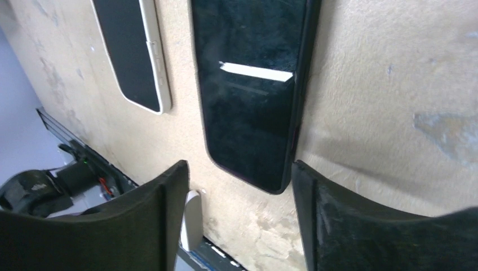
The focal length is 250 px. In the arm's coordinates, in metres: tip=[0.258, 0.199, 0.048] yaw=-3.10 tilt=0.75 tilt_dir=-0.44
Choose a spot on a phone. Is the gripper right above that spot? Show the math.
Phone: pixel (254, 35)
Going straight down, the gripper lands at: (262, 148)
Gap right in the picture ≈ -0.006 m
Gap up in the picture ≈ 0.070 m
Picture right, in the arm's axes = (cos(yaw), sin(yaw)) = (cos(-3.10), sin(-3.10)) = (-0.999, -0.042)
Picture up, in the arm's axes = (-sin(yaw), cos(yaw)) = (0.042, -0.999)
Move = gap right × picture right + gap up × picture up = -0.006 × (-0.999, -0.042) + 0.070 × (0.042, -0.999) = (0.009, -0.070) m
Goal = tip + move = (0.258, 0.199) + (0.009, -0.070) = (0.267, 0.129) m
Distance to move = √(0.009² + (-0.070)²) = 0.071 m
Lined up (within 0.02 m)? 0.071 ≥ 0.02, so no
